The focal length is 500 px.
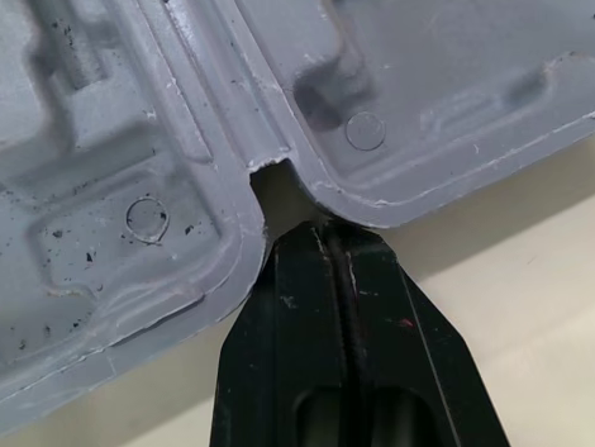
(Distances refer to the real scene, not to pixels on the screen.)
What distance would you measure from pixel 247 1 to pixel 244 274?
4.6 cm

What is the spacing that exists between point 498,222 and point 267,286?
5.6cm

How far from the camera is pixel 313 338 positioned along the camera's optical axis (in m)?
0.066

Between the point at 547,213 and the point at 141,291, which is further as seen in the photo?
the point at 547,213

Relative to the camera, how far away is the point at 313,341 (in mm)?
65

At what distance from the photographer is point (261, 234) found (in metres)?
0.084

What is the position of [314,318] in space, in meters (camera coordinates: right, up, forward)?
(0.002, -0.013, 0.069)

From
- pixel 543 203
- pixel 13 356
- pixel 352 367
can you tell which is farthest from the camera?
pixel 543 203

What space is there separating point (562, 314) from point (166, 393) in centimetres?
8.4

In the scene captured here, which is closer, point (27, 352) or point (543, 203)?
point (27, 352)

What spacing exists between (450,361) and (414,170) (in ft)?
0.103

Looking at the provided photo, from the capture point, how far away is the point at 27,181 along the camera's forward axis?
8.6cm

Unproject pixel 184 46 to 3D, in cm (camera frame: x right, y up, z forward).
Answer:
(-1.8, 2.9, 7.8)

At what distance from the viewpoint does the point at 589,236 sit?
11.0cm

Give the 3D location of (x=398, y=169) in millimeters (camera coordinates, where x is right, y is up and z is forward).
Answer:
(17, 9, 83)

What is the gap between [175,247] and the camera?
8.9 cm

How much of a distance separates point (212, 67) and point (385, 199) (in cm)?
3.5

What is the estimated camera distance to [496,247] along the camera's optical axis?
4.20 inches

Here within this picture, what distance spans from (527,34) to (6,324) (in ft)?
0.387

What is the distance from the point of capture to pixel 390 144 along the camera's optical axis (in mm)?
95

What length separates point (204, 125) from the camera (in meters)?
0.077

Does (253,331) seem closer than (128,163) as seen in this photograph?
Yes

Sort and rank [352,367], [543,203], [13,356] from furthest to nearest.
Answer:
1. [543,203]
2. [13,356]
3. [352,367]
